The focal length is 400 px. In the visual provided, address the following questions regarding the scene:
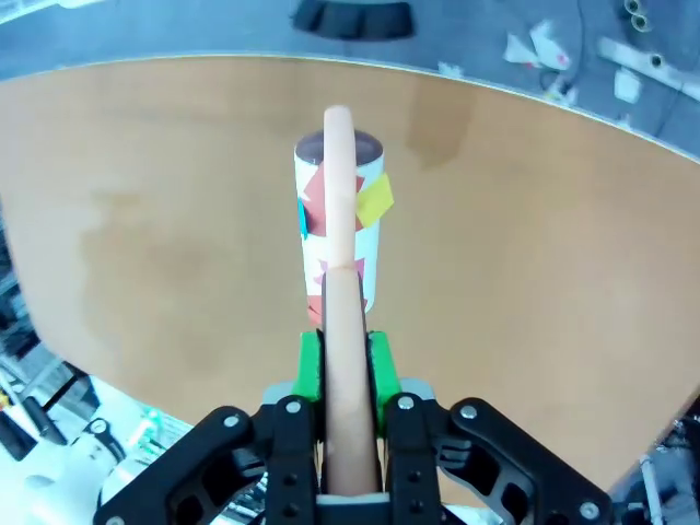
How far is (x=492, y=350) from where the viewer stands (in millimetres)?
400

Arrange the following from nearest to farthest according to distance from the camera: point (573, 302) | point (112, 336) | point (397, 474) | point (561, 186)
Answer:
point (397, 474) → point (561, 186) → point (573, 302) → point (112, 336)

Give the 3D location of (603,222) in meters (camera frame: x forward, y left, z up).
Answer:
(0.308, -0.229, 0.044)

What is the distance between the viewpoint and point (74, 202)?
0.473 m

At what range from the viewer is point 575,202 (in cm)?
30.8

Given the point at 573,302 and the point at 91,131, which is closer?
the point at 573,302

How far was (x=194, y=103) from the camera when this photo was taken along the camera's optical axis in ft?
1.183

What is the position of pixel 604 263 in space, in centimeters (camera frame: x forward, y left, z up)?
(32.4, -24.1, 0.8)

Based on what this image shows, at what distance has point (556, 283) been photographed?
1.141 ft

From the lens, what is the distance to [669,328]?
1.080 feet

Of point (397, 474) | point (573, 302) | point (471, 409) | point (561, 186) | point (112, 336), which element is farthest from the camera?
point (112, 336)

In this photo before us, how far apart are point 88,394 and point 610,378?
3016 mm

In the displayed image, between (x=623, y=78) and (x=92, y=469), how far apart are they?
1.434 meters

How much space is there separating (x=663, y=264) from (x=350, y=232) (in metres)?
0.339

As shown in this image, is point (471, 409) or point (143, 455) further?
point (143, 455)

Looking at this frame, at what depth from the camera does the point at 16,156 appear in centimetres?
47.4

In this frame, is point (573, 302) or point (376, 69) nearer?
point (376, 69)

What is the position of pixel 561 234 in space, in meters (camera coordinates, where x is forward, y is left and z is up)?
(0.325, -0.192, 0.033)

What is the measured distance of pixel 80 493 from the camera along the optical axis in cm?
59.5

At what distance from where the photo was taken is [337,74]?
315 mm

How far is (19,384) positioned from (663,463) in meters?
3.572

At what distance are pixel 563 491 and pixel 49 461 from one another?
1.014 m

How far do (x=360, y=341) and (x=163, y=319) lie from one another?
469 millimetres
